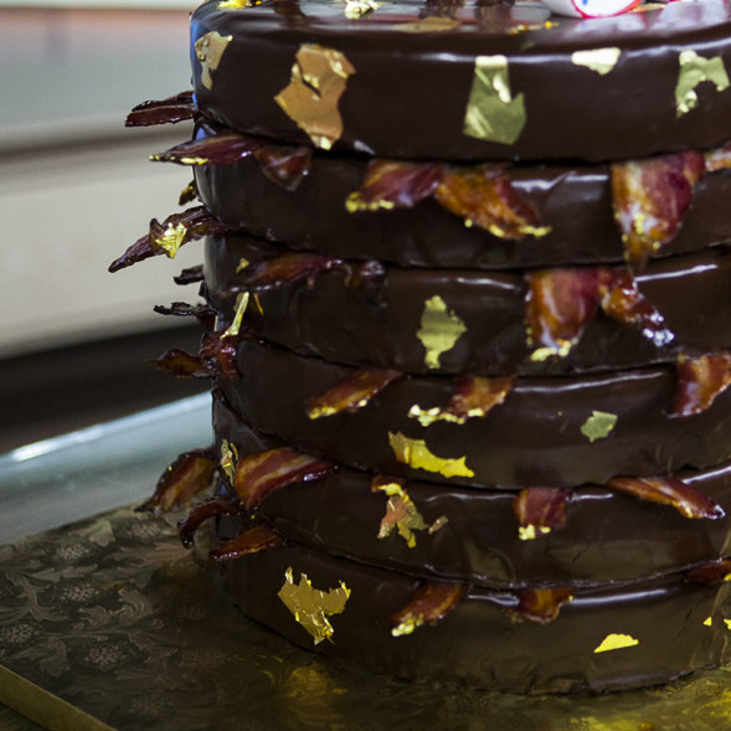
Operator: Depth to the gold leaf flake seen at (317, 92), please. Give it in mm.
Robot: approximately 714 mm
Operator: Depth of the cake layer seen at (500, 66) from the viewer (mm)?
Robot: approximately 694 mm
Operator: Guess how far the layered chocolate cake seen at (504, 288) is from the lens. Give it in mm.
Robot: approximately 708 mm
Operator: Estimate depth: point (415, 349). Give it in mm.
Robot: approximately 717 mm
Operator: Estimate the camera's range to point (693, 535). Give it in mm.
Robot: approximately 745 mm
